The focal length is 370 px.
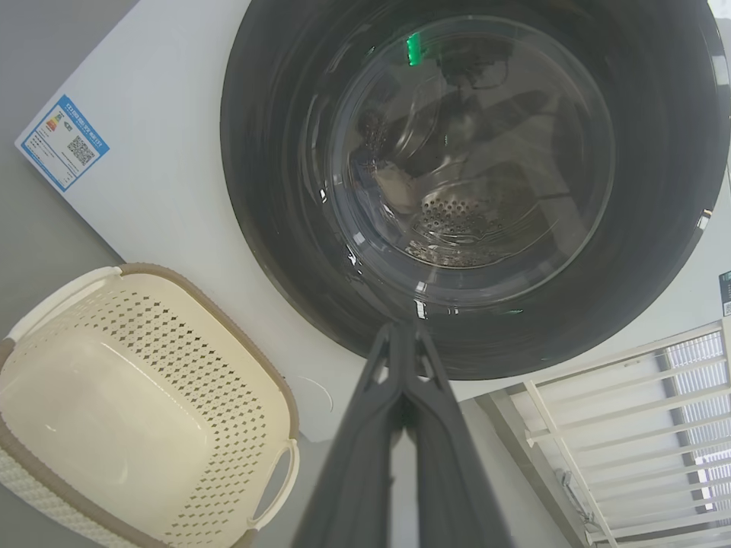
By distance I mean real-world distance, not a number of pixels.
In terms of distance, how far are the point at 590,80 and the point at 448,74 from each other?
13.0 cm

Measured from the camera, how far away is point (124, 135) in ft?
1.408

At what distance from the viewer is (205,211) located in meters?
0.457

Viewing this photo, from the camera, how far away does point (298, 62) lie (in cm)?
33.1

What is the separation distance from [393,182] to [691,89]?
284 millimetres

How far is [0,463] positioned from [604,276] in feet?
1.729

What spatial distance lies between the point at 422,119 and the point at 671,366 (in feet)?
5.567

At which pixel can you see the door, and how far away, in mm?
[292, 229], 412 mm

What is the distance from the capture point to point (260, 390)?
0.505m

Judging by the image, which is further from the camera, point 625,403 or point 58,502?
point 625,403

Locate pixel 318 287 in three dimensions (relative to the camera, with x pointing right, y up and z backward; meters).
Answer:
(-0.052, -0.015, -0.434)

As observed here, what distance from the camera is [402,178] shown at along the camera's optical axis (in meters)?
0.412

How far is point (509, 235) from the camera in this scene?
1.351ft

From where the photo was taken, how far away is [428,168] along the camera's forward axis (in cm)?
40.1

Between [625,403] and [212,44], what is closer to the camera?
[212,44]

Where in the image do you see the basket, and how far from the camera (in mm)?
(155, 320), 470 mm

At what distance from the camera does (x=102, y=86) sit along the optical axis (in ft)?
1.331

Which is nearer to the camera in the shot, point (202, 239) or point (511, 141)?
point (511, 141)

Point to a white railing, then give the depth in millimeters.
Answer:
[649,426], 1524 millimeters

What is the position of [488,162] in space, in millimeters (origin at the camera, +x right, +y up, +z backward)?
(131, 119, -382)
